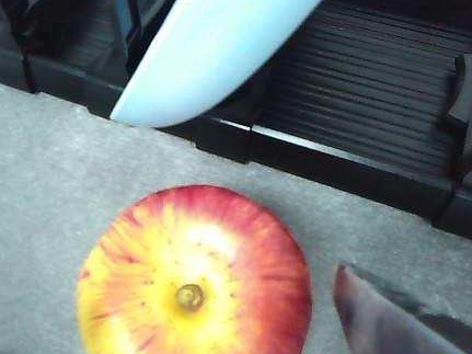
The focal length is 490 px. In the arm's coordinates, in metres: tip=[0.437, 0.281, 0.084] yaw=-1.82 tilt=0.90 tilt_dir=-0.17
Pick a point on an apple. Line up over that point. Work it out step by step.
Apple: at (193, 296)
Where the gripper would land: (165, 274)
Offset right in the picture ≈ 0.008 m
Offset up in the picture ≈ -0.005 m
Picture right, in the arm's axes = (cos(yaw), sin(yaw)) = (cos(-1.82), sin(-1.82)) = (-0.247, -0.969)
Picture up, in the arm's axes = (-sin(yaw), cos(yaw)) = (0.969, -0.247)
Move = offset right * picture right + offset up * picture up = 0.008 * (-0.247, -0.969) + (-0.005) * (0.969, -0.247) = (-0.007, -0.007) m
Target = tip + move = (0.437, 0.281) + (-0.007, -0.007) = (0.430, 0.274) m
Length of the move = sqrt((-0.007)^2 + (-0.007)^2) = 0.010 m
Lined up already (within 0.02 m)? 0.010 < 0.02, so yes
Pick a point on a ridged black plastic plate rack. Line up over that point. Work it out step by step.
Ridged black plastic plate rack: at (355, 127)
Where the gripper would land: (165, 274)
Offset right in the picture ≈ 0.076 m
Offset up in the picture ≈ 0.081 m
Picture right, in the arm's axes = (cos(yaw), sin(yaw)) = (cos(-1.82), sin(-1.82)) = (-0.247, -0.969)
Picture up, in the arm's axes = (-sin(yaw), cos(yaw)) = (0.969, -0.247)
Move = offset right * picture right + offset up * picture up = 0.076 * (-0.247, -0.969) + 0.081 * (0.969, -0.247) = (0.060, -0.094) m
Target = tip + move = (0.437, 0.281) + (0.060, -0.094) = (0.497, 0.187) m
Length of the move = sqrt(0.060^2 + (-0.094)^2) = 0.112 m
Lined up already (within 0.02 m)? 0.112 >= 0.02, so no
